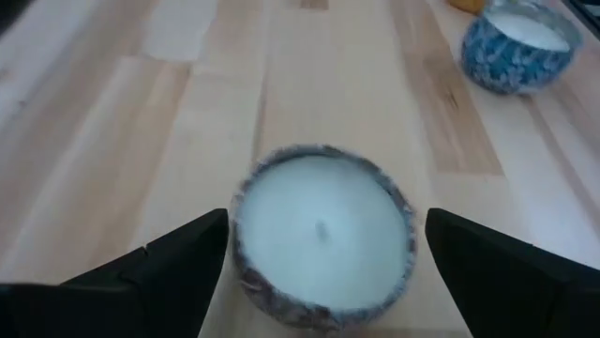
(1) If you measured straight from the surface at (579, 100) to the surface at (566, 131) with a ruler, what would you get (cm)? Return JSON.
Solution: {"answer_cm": 3.8}
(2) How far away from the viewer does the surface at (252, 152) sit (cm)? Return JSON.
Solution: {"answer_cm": 14.9}
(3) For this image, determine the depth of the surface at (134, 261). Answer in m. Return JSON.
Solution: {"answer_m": 0.067}
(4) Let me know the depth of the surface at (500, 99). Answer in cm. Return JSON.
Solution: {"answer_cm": 19.0}
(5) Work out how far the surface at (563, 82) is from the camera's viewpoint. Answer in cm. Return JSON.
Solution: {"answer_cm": 20.7}
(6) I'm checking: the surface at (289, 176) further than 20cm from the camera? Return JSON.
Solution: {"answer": false}
